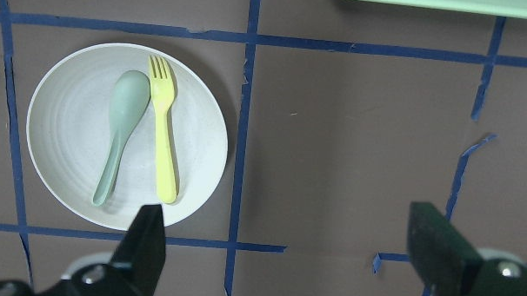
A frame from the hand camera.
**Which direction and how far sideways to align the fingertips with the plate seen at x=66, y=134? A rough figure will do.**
Best guess: 21cm left.

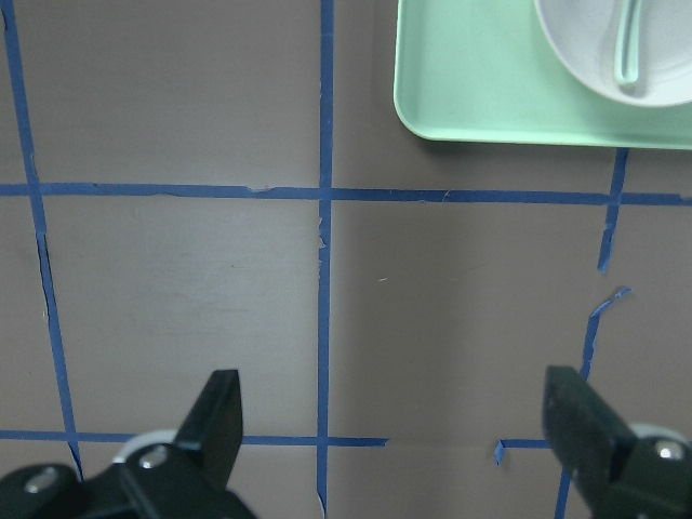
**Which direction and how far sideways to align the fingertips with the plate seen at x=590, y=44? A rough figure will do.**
Best guess: 16cm right.

